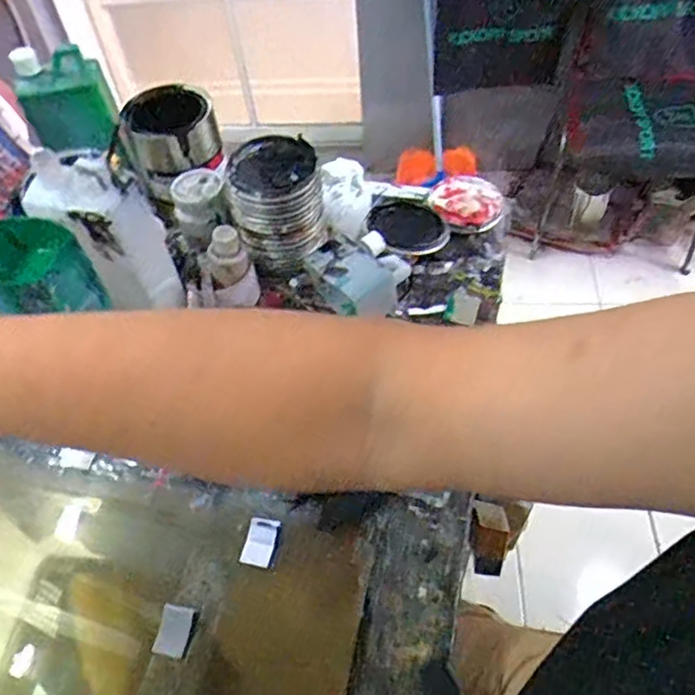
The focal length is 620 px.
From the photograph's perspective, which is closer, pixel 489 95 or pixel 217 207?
pixel 217 207

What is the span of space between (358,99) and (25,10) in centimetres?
106.4

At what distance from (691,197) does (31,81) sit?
172.7 centimetres

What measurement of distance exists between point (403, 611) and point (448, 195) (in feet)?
1.756

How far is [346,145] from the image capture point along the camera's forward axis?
8.350 ft

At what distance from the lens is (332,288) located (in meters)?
0.705

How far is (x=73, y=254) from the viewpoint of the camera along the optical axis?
22.34 inches

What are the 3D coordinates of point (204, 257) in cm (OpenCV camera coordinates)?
(-15.7, -9.8, 68.4)

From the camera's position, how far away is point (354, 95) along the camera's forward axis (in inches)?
86.97

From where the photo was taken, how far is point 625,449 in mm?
253

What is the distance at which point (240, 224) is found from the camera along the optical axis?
70.6 cm

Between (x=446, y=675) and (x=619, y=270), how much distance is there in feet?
5.386

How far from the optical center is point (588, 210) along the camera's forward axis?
1.932 m

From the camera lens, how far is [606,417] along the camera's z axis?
254mm

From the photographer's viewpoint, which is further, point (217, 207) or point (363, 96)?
point (363, 96)

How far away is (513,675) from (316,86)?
2.121 meters

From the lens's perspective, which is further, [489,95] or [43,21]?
[43,21]

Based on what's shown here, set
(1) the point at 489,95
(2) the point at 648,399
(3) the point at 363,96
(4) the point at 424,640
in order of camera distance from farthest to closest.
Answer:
1. (3) the point at 363,96
2. (1) the point at 489,95
3. (4) the point at 424,640
4. (2) the point at 648,399

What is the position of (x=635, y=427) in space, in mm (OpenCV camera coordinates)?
(117, 32, 250)

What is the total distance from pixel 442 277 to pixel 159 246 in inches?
12.97

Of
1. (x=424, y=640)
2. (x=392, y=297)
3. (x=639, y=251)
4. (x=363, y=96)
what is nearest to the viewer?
(x=424, y=640)

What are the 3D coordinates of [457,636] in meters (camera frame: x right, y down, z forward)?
(0.093, 0.243, 0.520)

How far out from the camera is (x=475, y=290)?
75.2 cm
